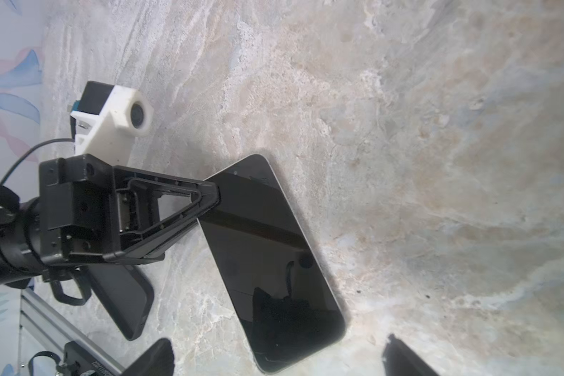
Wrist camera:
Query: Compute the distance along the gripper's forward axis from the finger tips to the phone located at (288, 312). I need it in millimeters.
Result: Around 74mm to go.
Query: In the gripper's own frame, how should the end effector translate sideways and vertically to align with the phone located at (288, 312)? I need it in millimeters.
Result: It's 9mm to the right and 60mm down in the gripper's frame.
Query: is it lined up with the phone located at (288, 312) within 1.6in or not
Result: no
